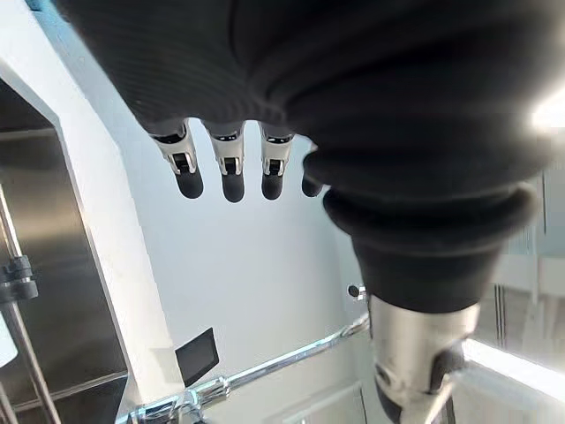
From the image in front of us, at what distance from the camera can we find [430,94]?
0.143 feet

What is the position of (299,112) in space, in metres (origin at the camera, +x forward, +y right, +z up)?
(0.059, 0.002, 0.024)

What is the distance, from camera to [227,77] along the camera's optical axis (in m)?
0.062

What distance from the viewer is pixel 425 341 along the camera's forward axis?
7.3 cm

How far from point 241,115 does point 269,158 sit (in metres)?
0.083

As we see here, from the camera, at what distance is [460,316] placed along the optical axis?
0.218 ft

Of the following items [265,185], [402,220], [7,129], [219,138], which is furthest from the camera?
[7,129]

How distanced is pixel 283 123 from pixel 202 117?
0.028 m

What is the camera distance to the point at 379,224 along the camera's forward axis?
0.063 metres

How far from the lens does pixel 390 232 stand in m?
0.061

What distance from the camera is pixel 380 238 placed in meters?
0.063

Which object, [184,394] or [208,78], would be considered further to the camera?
[184,394]

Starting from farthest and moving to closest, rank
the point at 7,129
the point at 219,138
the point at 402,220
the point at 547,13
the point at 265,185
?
the point at 7,129 → the point at 265,185 → the point at 219,138 → the point at 402,220 → the point at 547,13

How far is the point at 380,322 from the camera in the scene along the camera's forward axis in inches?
2.98

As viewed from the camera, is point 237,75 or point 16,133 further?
point 16,133

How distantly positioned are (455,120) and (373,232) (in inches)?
1.12

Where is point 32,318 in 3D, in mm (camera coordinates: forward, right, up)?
(336, -327, -124)

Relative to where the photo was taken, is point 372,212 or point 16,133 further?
point 16,133

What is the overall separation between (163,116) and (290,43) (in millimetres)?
52

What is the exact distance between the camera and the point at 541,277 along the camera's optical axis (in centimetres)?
187.1

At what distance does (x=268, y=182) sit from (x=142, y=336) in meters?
0.454

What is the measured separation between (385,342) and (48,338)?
1.474 ft

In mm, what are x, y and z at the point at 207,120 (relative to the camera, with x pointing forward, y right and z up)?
(84, -26, 31)
